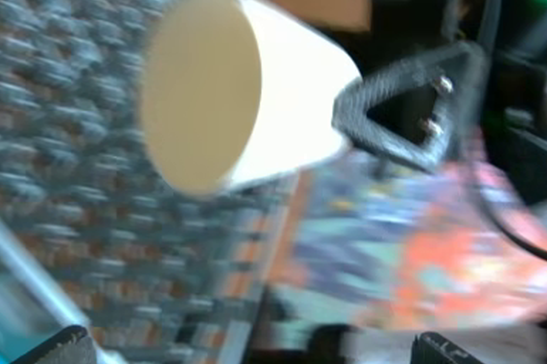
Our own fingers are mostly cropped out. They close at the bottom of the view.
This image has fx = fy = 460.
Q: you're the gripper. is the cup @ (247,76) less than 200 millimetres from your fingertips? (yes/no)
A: Yes
